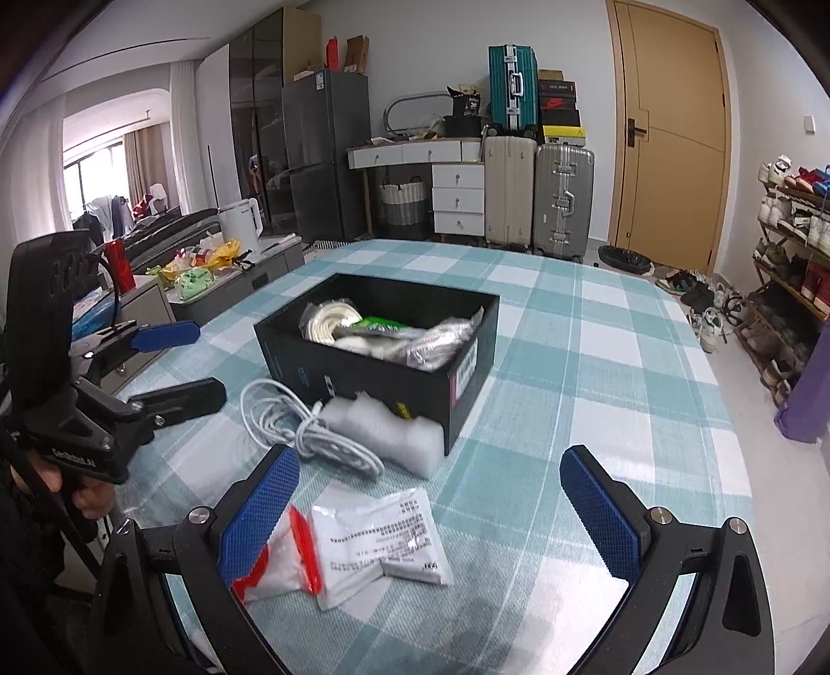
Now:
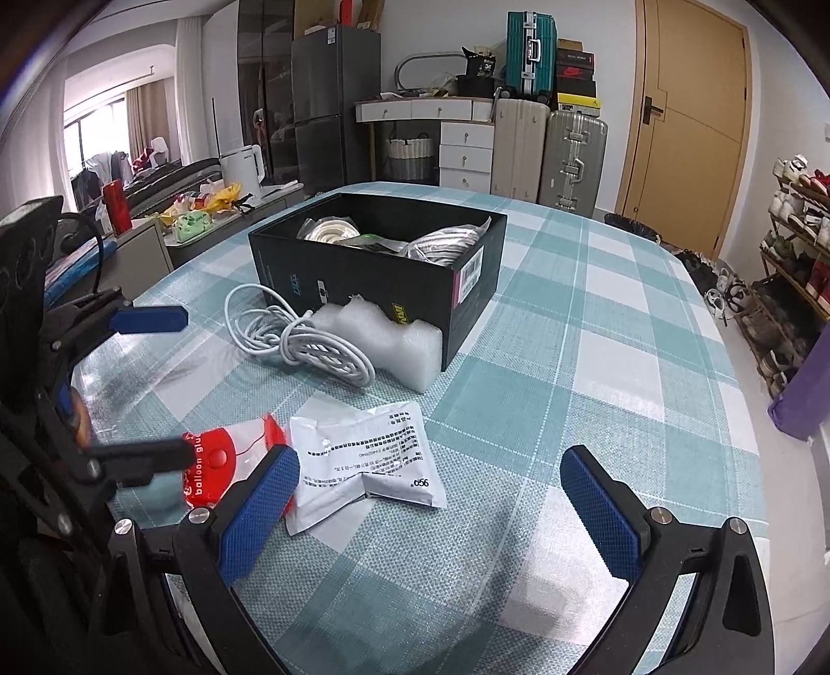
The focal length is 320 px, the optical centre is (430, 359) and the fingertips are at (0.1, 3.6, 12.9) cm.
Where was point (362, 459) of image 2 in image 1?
[379, 544]
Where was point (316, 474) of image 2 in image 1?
[340, 559]
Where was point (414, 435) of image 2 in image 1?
[423, 523]
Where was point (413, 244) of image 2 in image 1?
[411, 346]
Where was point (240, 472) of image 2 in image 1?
[272, 561]
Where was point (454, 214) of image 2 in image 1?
[449, 298]
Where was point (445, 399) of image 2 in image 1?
[449, 484]
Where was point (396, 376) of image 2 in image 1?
[403, 465]
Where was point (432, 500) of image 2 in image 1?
[441, 579]
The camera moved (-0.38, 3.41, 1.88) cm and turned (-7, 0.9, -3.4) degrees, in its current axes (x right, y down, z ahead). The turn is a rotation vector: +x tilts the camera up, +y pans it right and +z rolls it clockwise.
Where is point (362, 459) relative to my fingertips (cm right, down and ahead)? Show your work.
Same point in image 1: (379, 544)
Lens distortion: too large to triangulate
Depth by eye: about 15.1 cm
Right of the camera: about -3.4 cm
Down from the camera: about 5.0 cm
Offset = (right, down, depth) - fingertips = (-3.4, 5.0, 15.1) - (0.1, 3.6, 12.9) = (-3.5, 1.4, 2.2) cm
Would the fingertips close on that exact spot? no
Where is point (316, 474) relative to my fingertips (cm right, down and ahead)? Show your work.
Same point in image 1: (340, 559)
Lens distortion: too large to triangulate
Depth by eye: about 14.0 cm
Right of the camera: about -5.5 cm
Down from the camera: about 5.6 cm
Offset = (right, down, depth) - fingertips = (-5.5, 5.6, 14.0) - (0.1, 3.6, 12.9) = (-5.6, 2.0, 1.1) cm
Would the fingertips close on that exact spot? no
